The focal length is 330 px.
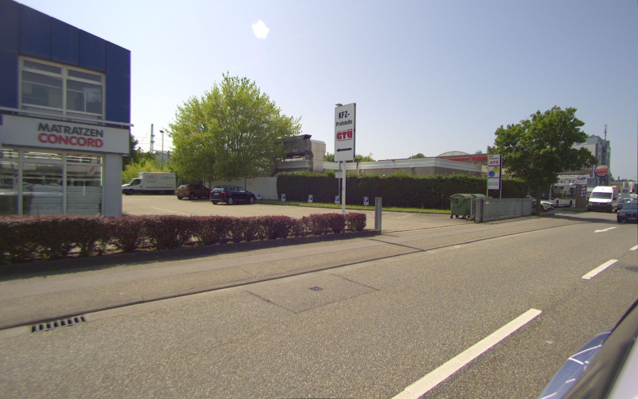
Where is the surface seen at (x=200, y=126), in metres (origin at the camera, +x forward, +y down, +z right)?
(34.65, -6.98, -12.01)

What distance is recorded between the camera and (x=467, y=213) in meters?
19.3

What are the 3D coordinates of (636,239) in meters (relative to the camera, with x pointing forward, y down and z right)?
(12.42, 1.58, 12.11)

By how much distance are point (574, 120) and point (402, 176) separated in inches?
486

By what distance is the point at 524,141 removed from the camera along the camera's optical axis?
24.4 metres

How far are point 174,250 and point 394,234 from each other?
292 inches

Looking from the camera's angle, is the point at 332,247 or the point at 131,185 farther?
the point at 131,185

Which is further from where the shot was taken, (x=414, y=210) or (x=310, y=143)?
(x=310, y=143)

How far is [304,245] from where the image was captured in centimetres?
874

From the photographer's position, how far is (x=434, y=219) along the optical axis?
18.2 metres

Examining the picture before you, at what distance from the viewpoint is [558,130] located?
2384 centimetres

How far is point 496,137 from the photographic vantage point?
27479 millimetres

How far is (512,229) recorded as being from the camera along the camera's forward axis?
48.9 feet

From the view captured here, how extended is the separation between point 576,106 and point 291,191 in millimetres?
23811

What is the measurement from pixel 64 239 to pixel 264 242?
4.10 metres

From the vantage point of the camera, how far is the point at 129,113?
42.6 feet

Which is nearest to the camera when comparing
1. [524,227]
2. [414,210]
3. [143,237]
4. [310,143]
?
[143,237]

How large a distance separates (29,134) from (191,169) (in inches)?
856

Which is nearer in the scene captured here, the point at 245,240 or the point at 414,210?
the point at 245,240

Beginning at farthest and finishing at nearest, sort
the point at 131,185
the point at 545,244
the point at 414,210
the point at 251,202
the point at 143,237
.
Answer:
the point at 131,185 → the point at 251,202 → the point at 414,210 → the point at 545,244 → the point at 143,237

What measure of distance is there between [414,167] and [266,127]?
15365 millimetres

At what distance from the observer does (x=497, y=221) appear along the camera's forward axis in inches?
712

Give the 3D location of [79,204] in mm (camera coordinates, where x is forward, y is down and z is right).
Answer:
(12322, 322, -8782)
